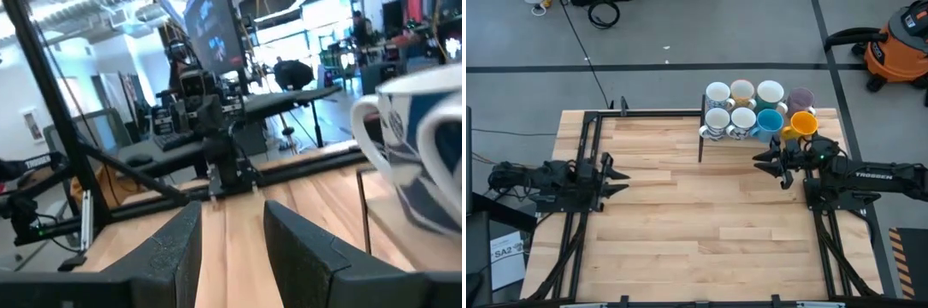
The in-plane displacement between the gripper axis and the patterned mug at (x=433, y=152) amounts to twelve centimetres to the right and zero centimetres up.
In the pointing direction, the distance still to close between the jaws and the patterned mug at (x=433, y=152) is six centimetres.
